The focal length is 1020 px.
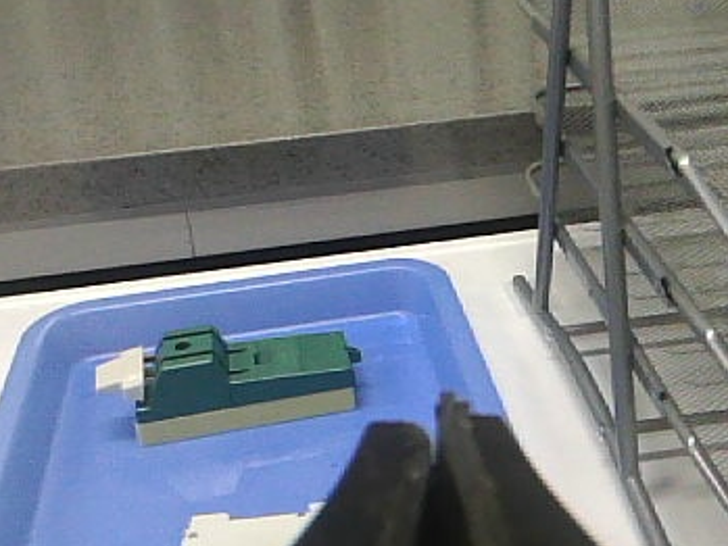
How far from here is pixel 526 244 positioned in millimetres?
751

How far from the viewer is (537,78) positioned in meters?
0.794

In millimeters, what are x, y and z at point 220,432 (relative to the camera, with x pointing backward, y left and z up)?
(-575, 79, -88)

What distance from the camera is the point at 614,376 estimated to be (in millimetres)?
475

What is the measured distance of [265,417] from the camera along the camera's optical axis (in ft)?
1.888

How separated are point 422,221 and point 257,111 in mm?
150

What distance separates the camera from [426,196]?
756 millimetres

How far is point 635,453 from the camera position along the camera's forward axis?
18.99 inches

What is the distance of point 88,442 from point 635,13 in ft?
1.379

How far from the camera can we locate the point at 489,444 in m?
0.103

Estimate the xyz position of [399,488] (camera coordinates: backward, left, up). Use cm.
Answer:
(-9.8, -0.3, -2.1)

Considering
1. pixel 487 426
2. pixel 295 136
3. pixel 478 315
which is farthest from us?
pixel 295 136

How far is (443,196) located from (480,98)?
7.9 cm

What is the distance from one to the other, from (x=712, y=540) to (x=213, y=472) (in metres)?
0.253

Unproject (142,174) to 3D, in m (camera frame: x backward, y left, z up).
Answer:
(-0.719, 0.152, 0.069)

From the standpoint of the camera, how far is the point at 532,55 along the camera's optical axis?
85.5 centimetres

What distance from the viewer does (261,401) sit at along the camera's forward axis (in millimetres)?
572

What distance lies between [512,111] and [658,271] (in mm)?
329

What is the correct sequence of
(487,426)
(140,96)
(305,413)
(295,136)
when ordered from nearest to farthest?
1. (487,426)
2. (305,413)
3. (295,136)
4. (140,96)

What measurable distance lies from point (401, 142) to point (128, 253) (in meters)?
0.213

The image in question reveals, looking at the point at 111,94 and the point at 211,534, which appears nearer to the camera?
the point at 211,534

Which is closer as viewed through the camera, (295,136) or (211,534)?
(211,534)

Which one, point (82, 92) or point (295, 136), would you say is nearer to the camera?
point (295, 136)
